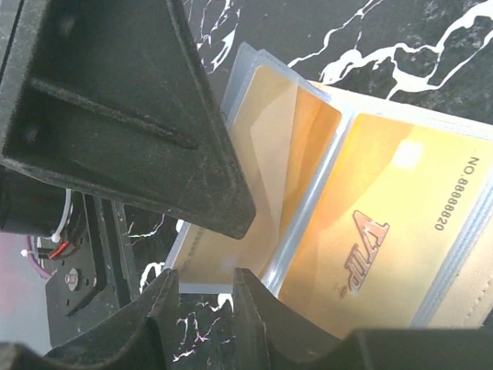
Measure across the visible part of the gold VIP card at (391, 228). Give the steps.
Actual size ~ 5.2 cm
Opposite edges: (320, 197), (448, 253)
Apparent size = sqrt((448 - 320)**2 + (253 - 197)**2) = 140 px
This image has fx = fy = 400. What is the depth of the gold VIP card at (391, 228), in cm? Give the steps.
Depth = focal length * actual size / apparent size = 400 * 5.2 / 140 = 14.9 cm
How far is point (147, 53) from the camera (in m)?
0.109
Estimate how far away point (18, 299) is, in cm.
46.8
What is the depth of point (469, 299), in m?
0.122
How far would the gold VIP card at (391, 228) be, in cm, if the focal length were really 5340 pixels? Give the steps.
Depth = focal length * actual size / apparent size = 5340 * 5.2 / 140 = 198.3 cm
